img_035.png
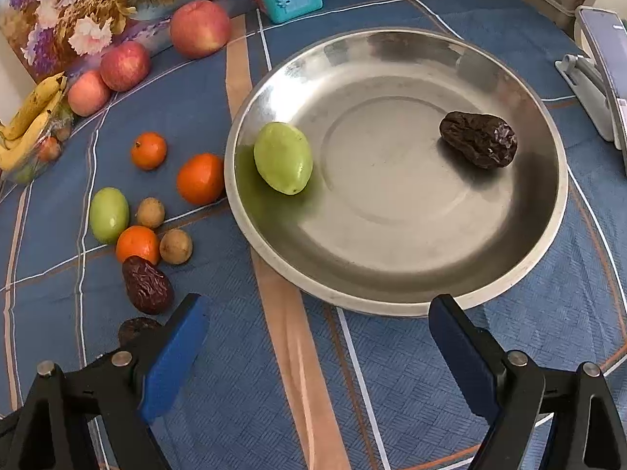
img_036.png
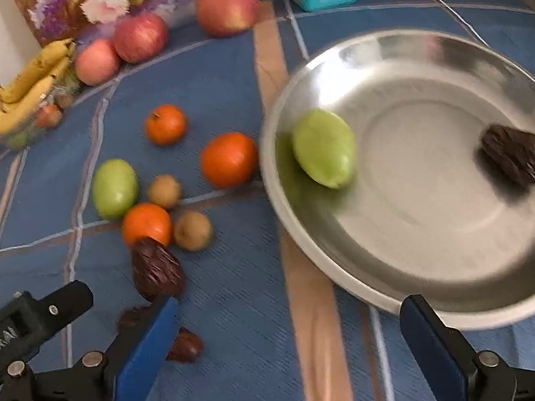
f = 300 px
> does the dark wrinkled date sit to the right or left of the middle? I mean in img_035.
right
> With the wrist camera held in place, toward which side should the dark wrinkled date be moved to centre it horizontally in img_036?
right
